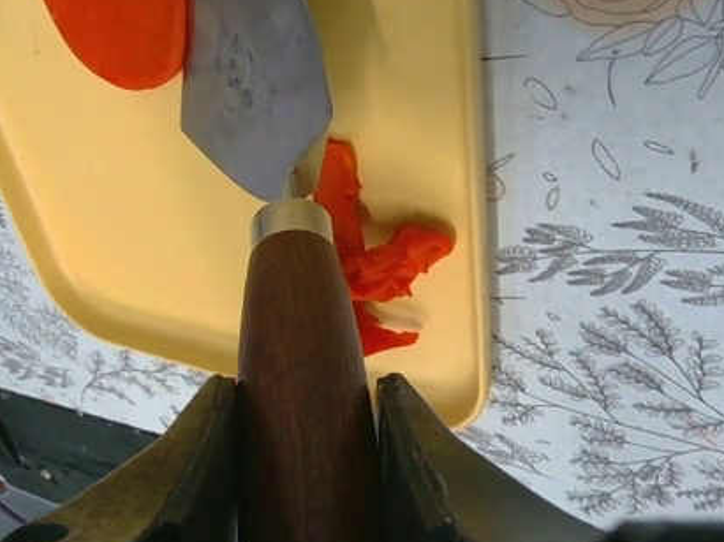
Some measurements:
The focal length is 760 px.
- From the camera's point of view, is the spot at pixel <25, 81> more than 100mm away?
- Yes.
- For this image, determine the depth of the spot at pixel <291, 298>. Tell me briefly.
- Around 147mm.
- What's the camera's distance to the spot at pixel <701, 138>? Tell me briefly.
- Maybe 193mm.
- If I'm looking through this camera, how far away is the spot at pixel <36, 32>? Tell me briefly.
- It's 275mm away.
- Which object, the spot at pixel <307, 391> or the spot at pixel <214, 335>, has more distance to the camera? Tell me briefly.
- The spot at pixel <214, 335>, I'd say.
